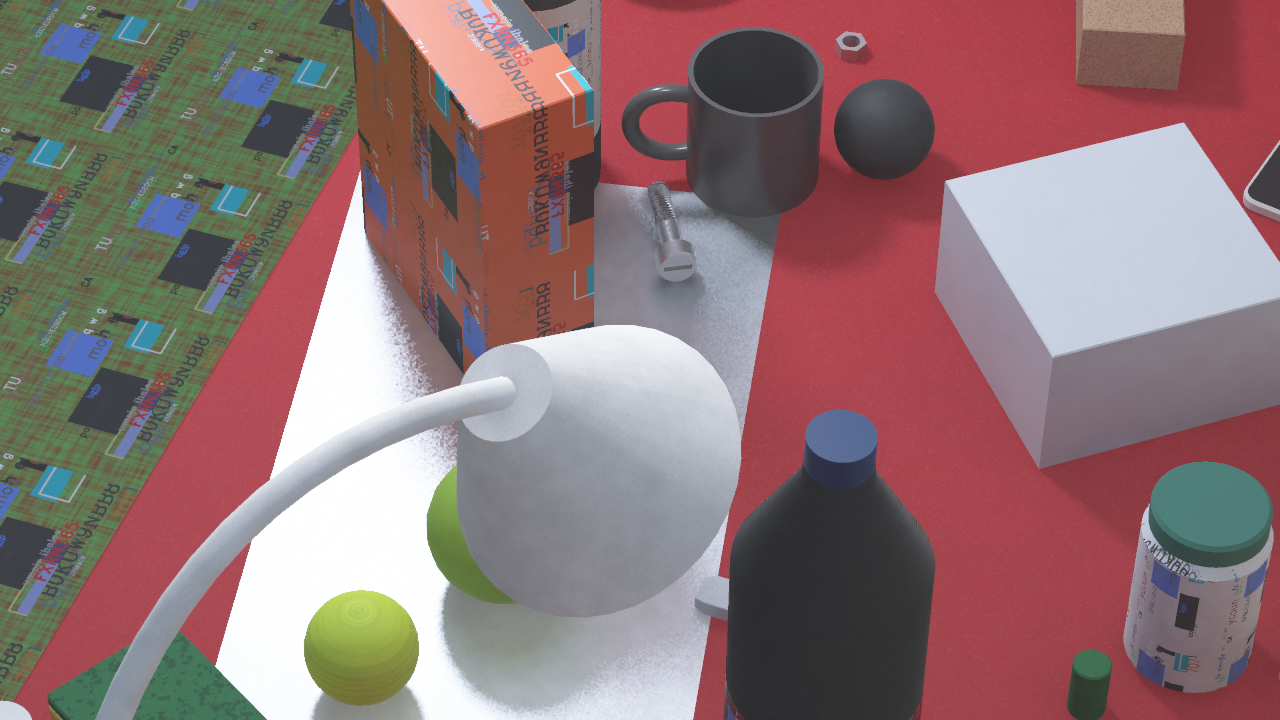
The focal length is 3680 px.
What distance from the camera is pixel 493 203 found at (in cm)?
185.2

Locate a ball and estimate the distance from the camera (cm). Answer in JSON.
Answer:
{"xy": [884, 129], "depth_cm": 204.2}

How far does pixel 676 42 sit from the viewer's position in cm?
216.4

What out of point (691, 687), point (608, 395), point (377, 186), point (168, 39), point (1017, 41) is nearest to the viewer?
point (608, 395)

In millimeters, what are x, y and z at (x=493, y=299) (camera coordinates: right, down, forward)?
(-76, -31, 1900)

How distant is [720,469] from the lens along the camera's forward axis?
4.779ft

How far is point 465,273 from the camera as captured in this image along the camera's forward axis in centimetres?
190.9

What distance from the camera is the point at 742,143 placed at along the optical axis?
2021 mm

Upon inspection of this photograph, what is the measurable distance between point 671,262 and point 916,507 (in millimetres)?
208

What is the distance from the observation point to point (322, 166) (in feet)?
11.073

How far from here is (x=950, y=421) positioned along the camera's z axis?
1.953m

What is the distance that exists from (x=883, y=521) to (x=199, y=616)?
457 millimetres

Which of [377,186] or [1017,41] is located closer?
[377,186]

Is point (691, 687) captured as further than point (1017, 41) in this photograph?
No

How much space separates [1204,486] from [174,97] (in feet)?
6.024

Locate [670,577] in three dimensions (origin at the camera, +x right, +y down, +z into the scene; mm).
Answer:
(12, 86, 1455)

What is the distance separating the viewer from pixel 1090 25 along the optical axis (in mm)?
2111

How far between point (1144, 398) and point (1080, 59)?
285mm
